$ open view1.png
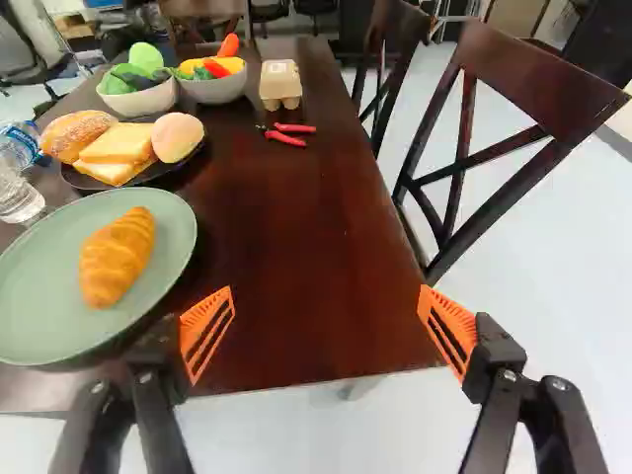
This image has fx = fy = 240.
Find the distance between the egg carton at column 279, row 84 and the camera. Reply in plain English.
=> Its depth is about 49.2 centimetres.
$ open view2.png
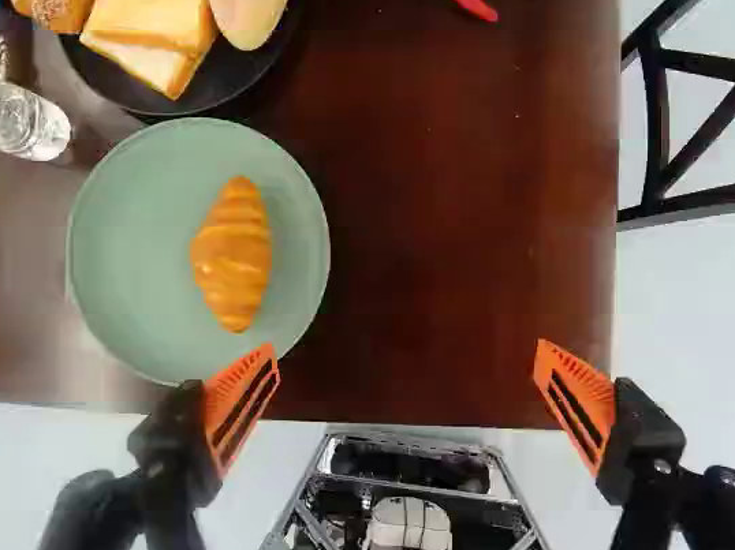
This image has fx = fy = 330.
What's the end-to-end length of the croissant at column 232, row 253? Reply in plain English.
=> 13.8 centimetres.
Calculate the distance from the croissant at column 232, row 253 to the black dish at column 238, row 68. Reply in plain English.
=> It's about 19.0 centimetres.
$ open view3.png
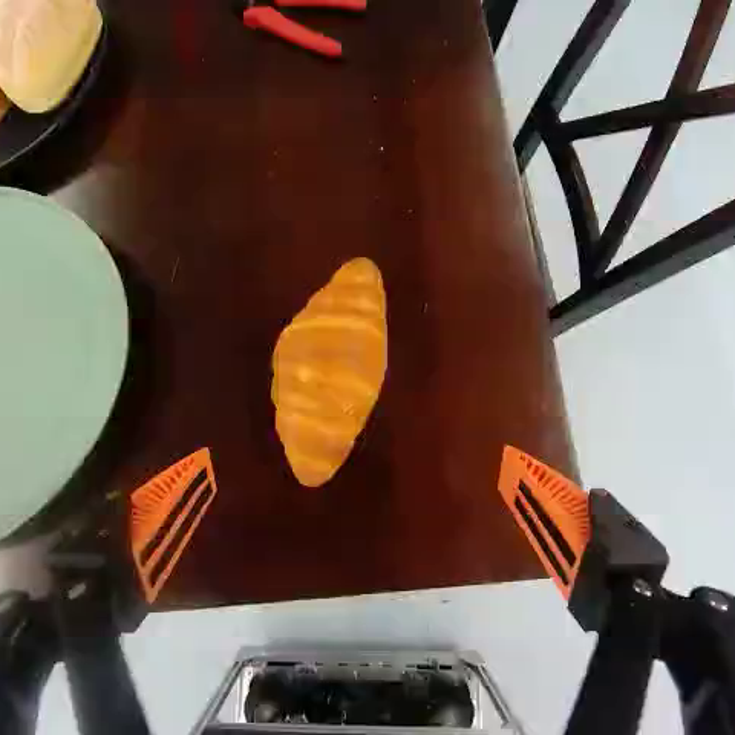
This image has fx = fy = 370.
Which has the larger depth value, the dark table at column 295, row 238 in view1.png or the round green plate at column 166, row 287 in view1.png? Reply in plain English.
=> The dark table sits farther back.
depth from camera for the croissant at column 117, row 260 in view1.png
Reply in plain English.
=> It's 25.6 centimetres away.
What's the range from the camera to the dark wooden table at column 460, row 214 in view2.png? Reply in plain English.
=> The dark wooden table at column 460, row 214 in view2.png sits about 32.0 centimetres away.
